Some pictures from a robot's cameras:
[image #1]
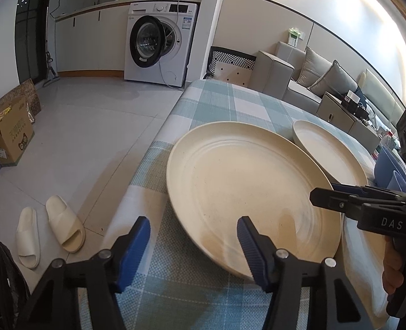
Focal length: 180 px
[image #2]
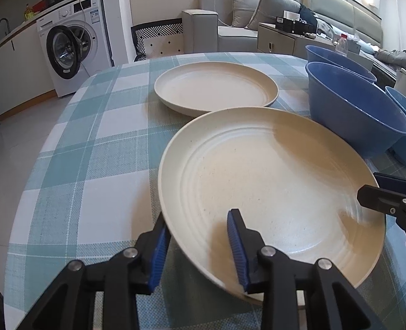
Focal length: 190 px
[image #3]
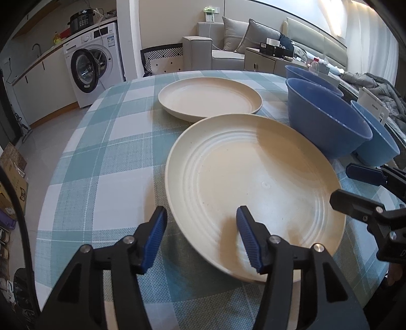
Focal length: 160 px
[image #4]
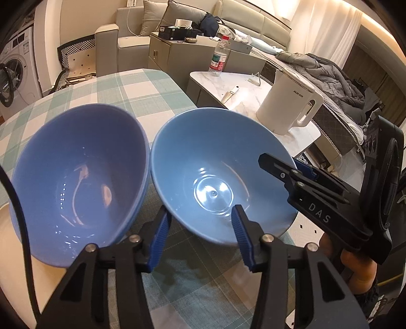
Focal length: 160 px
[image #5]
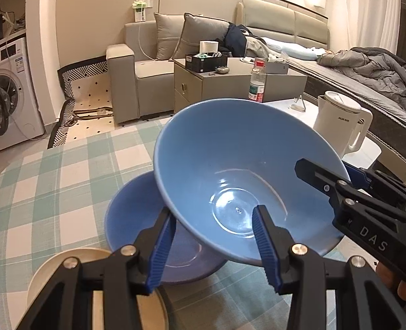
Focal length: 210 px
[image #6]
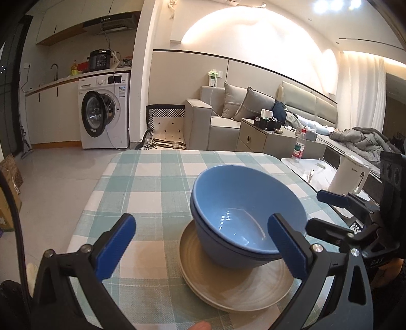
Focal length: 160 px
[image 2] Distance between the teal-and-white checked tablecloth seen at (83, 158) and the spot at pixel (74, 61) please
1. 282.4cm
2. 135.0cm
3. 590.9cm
2
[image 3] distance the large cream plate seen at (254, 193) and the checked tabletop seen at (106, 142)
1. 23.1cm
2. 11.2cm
1
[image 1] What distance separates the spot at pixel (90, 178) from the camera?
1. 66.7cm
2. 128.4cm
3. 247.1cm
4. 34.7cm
1
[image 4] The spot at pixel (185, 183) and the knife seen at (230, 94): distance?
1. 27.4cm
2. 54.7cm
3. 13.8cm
2
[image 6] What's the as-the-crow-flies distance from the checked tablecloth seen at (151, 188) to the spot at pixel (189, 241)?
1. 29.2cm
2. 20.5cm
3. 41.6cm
2
